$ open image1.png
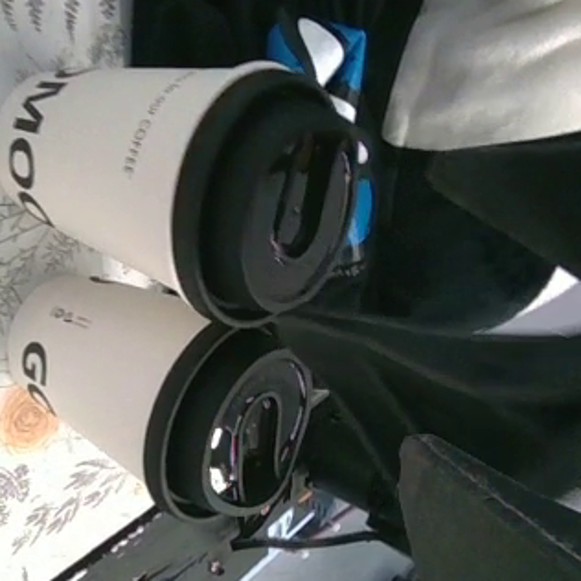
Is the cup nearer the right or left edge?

Left

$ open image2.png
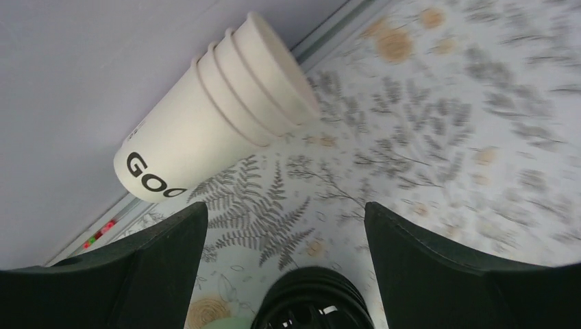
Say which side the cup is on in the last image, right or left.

Left

